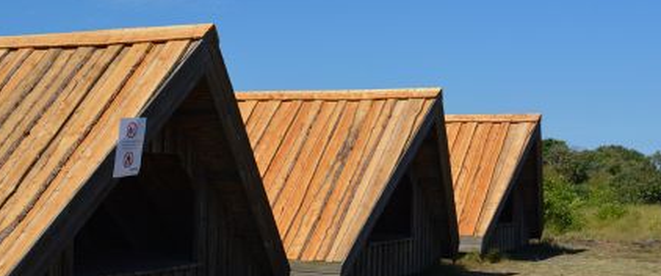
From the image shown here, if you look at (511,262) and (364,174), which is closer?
(364,174)

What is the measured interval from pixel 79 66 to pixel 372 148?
22.5 ft

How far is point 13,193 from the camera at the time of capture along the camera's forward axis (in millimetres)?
8697

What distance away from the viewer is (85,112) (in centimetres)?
956

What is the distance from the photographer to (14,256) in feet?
26.2

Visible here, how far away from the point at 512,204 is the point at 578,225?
8.47 metres

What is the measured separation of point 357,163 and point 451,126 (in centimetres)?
914

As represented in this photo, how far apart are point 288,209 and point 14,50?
5630 millimetres

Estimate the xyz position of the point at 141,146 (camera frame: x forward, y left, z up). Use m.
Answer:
(9.20, 1.65, -0.08)

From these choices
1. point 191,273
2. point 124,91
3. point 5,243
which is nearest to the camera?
point 5,243

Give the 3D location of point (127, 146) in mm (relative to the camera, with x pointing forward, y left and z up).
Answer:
(9043, 1744, -75)

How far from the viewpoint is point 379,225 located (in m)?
19.6

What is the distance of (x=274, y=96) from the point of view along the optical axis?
18.2m

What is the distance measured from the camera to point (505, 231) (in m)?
25.0

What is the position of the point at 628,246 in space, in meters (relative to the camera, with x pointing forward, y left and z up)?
(28.55, -8.26, -3.01)

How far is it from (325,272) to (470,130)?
36.0ft

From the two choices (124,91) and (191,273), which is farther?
(191,273)

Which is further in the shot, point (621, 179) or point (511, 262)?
point (621, 179)

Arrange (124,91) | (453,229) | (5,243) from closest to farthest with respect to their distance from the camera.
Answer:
(5,243), (124,91), (453,229)

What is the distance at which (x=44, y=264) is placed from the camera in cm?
819

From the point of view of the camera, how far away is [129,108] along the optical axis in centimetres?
941

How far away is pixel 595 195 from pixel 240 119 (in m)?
33.8

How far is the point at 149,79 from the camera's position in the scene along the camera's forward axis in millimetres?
9836
